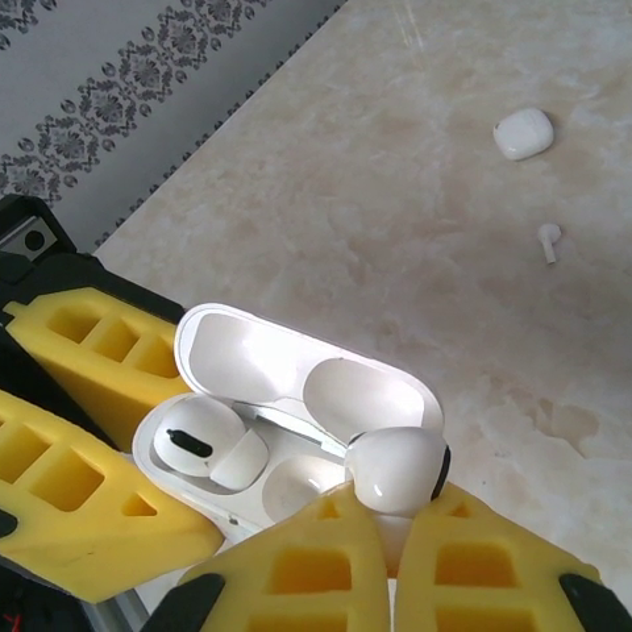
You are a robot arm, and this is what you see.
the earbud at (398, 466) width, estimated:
1.7 cm
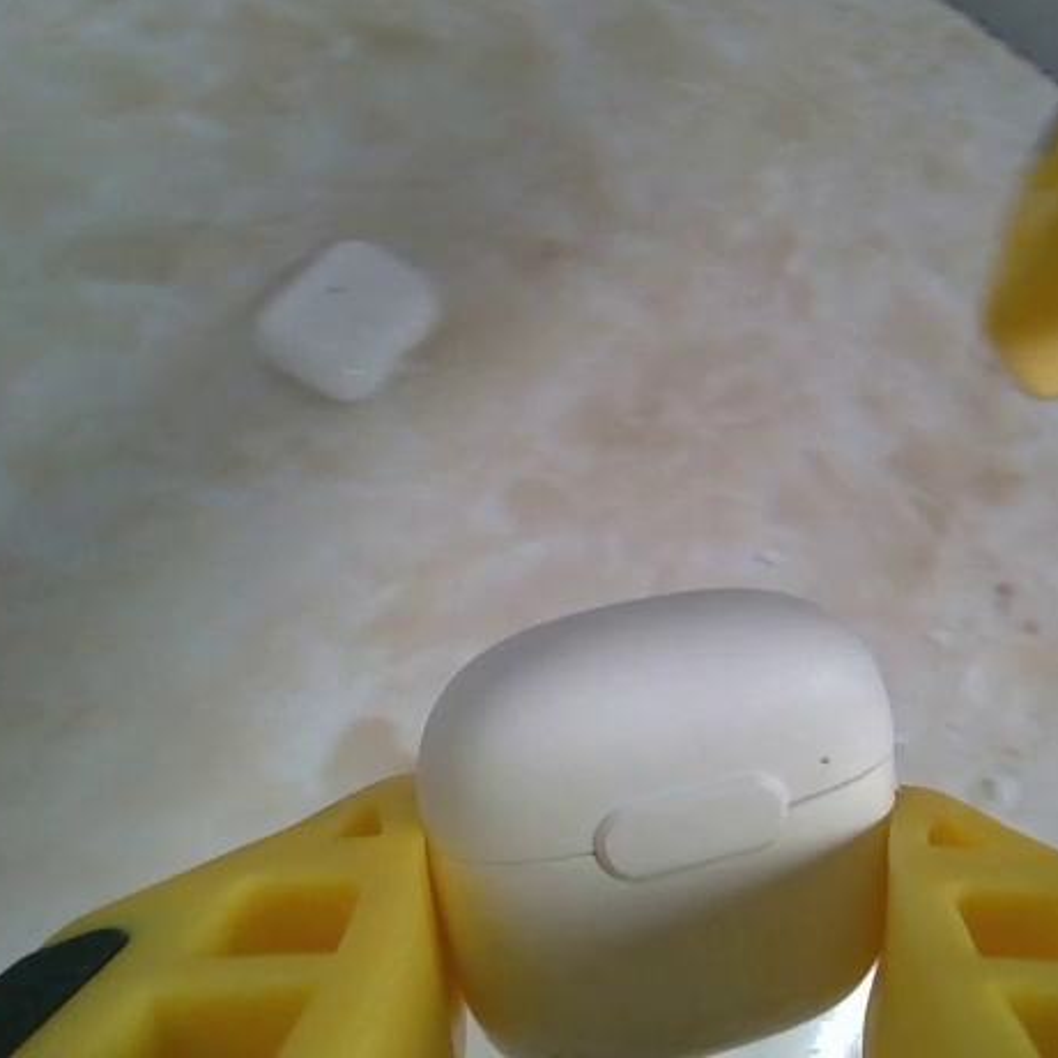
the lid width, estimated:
1.7 cm
